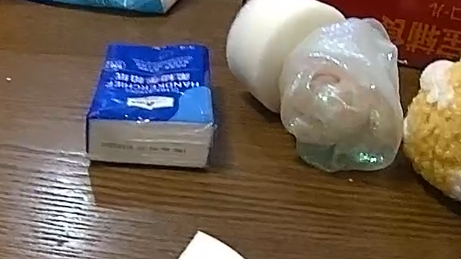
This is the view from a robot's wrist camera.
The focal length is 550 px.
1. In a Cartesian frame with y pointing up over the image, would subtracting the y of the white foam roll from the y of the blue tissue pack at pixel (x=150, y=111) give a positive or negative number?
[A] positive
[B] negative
B
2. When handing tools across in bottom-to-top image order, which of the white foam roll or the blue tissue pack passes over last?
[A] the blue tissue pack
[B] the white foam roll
B
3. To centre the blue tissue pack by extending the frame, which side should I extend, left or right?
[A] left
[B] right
A
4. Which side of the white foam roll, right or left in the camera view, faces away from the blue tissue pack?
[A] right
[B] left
A
